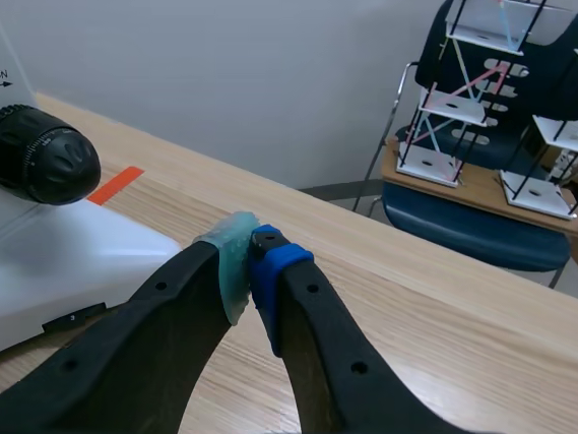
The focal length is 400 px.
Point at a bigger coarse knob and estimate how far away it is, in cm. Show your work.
Position in the image: (1, 133)
Edges: (18, 197), (56, 117)
Size in the image = √((56 - 18)² + (197 - 117)²) = 89 px
True size ≈ 5.4 cm
Distance from the camera = focal length × true size / size in the image = 400 × 5.4 / 89 = 24.3 cm
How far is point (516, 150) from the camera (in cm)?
118.4
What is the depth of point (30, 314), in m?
0.268
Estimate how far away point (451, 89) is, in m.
1.081
